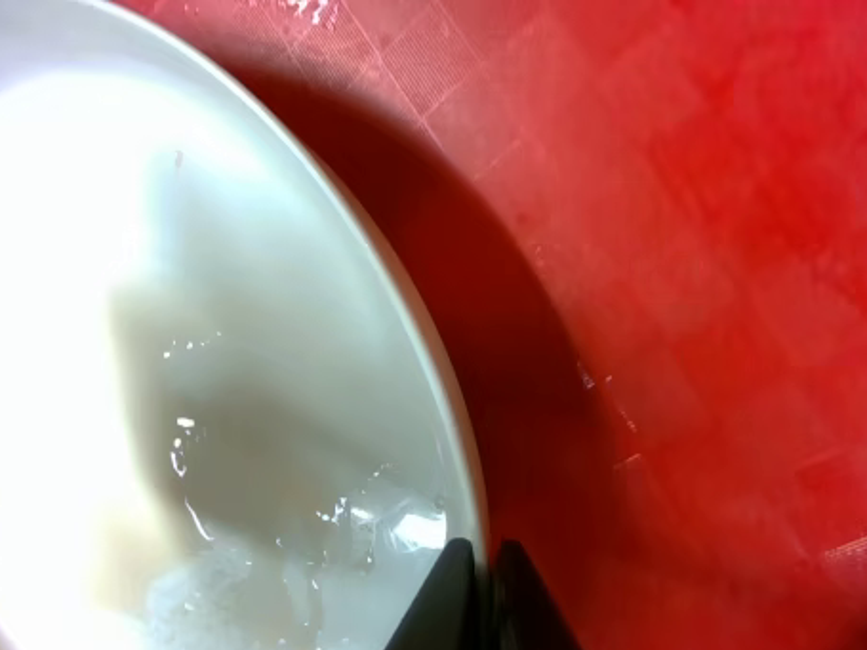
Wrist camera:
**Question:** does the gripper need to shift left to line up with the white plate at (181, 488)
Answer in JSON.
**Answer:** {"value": true}

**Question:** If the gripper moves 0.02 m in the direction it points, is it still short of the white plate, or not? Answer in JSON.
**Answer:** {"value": true}

